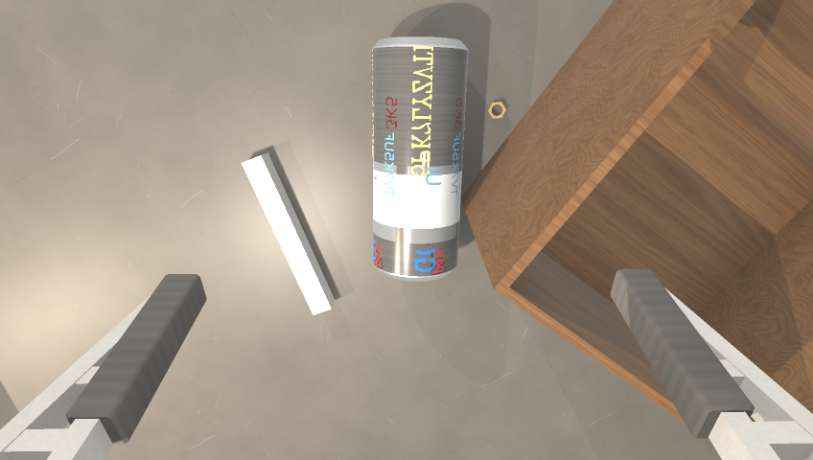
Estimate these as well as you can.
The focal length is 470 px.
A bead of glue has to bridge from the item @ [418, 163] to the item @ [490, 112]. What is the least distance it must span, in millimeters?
21 millimetres
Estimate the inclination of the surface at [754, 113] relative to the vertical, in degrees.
0°
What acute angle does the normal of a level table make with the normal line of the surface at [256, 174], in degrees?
0°
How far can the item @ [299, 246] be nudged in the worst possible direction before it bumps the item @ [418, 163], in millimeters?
44 millimetres
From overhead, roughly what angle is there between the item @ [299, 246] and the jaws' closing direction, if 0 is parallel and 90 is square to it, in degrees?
70°
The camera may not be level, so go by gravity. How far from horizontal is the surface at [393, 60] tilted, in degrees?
31°
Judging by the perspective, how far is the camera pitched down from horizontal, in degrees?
73°
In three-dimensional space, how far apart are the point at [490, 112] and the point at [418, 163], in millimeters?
70 millimetres
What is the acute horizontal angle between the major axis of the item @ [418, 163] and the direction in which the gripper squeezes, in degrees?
88°
